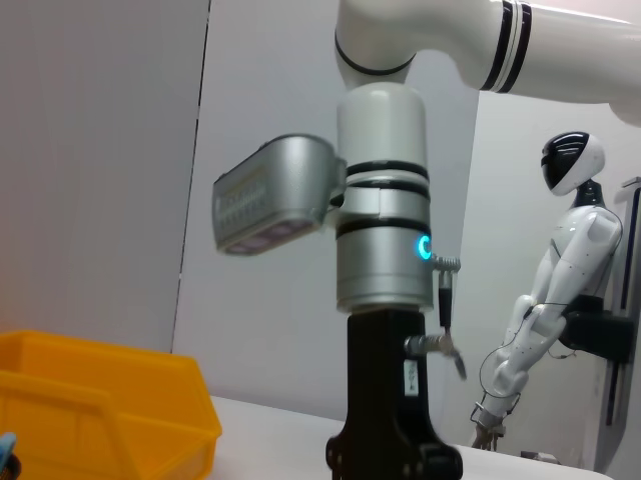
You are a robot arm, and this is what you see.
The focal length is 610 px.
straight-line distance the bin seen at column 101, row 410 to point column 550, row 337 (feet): 5.2
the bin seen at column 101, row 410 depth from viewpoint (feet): 1.4
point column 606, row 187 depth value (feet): 7.3
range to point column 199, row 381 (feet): 1.8
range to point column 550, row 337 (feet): 5.8
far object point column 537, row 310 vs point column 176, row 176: point column 537, row 310
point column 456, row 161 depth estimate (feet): 2.7
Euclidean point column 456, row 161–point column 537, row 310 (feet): 3.7
